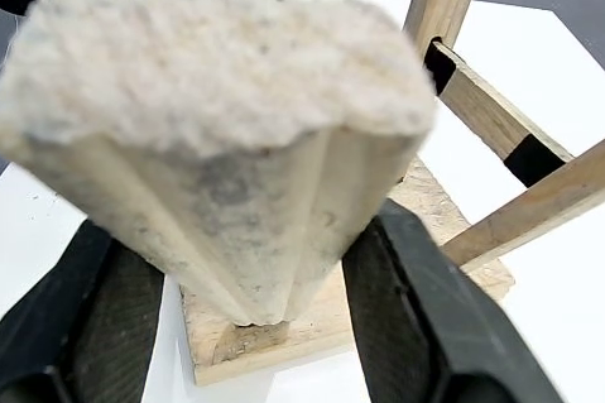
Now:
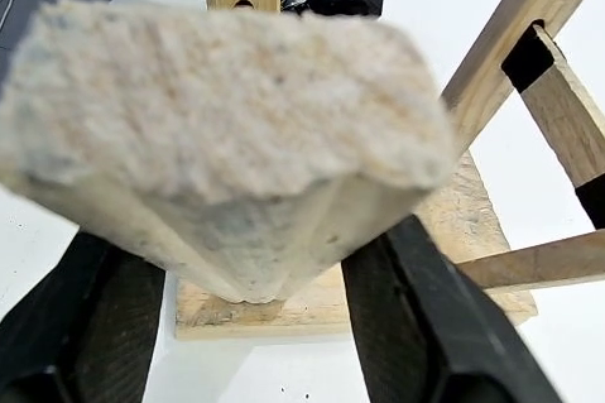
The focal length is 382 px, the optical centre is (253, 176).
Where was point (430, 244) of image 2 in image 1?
on the gripper
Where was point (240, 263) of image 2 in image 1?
on the gripper
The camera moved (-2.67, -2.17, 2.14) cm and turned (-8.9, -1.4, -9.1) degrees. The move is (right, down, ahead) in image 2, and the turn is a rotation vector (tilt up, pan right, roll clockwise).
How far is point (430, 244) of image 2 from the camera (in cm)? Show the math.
In image 1: it moves with the camera, so can't triangulate
Depth by eye ≈ 6.6 cm
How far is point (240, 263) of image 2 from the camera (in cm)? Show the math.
In image 1: it moves with the camera, so can't triangulate
Depth by eye ≈ 7.0 cm
